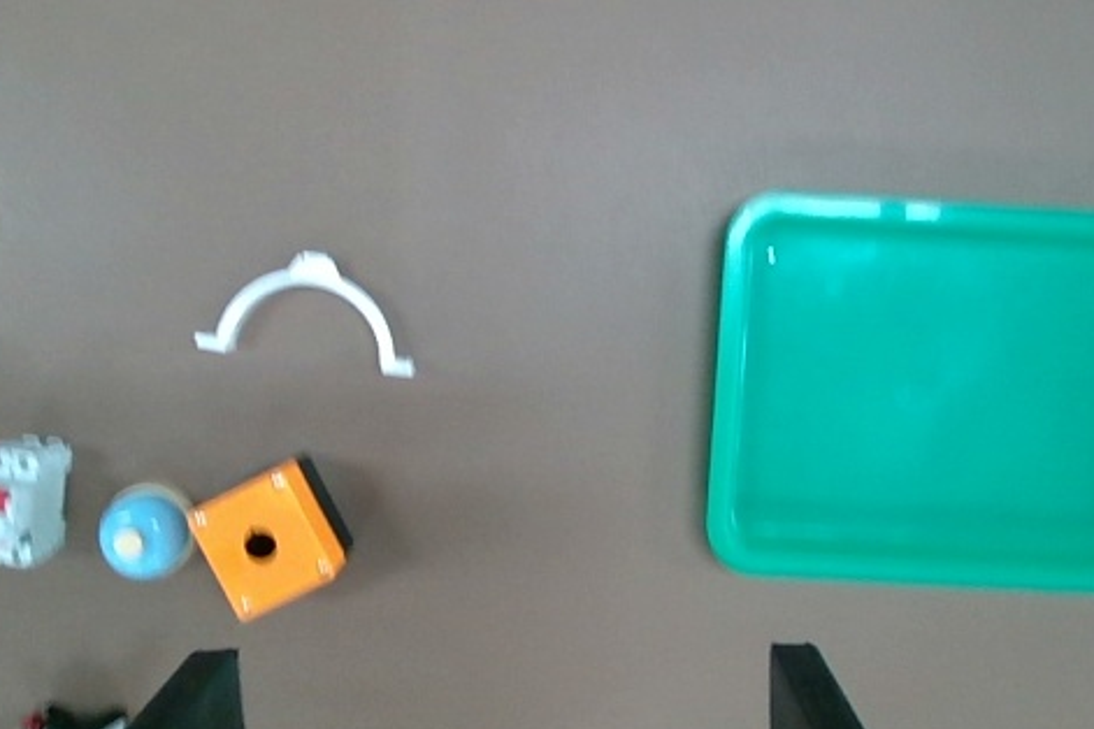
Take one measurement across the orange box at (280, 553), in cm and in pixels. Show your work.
Physical size ≈ 8.1 cm
Edges: (246, 484), (301, 594)
Size in the image = √((301 − 246)² + (594 − 484)²) = 123 px
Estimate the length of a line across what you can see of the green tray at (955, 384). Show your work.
Physical size ≈ 26.0 cm
Edges: (945, 581), (969, 205)
Size in the image = √((969 − 945)² + (581 − 205)²) = 377 px
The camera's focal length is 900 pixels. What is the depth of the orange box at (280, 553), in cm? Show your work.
Distance from the camera = focal length × physical size ÷ size in the image = 900 × 8.1 ÷ 123 = 59.3 cm
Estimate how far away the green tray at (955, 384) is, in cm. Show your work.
Distance from the camera = focal length × physical size ÷ size in the image = 900 × 26.0 ÷ 377 = 62.1 cm
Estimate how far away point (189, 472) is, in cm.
64.9
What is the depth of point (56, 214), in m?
0.638
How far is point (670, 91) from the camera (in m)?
0.632
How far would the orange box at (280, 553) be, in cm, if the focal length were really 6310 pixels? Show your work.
Distance from the camera = focal length × physical size ÷ size in the image = 6310 × 8.1 ÷ 123 = 415.5 cm
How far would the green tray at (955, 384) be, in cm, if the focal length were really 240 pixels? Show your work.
Distance from the camera = focal length × physical size ÷ size in the image = 240 × 26.0 ÷ 377 = 16.6 cm
